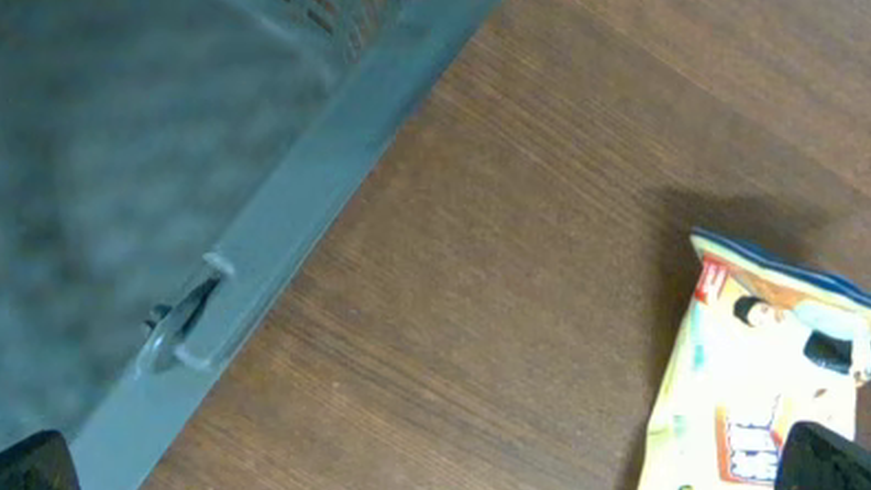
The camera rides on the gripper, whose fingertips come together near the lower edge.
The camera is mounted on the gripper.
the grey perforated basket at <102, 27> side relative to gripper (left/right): left
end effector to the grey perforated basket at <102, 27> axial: 13 inches
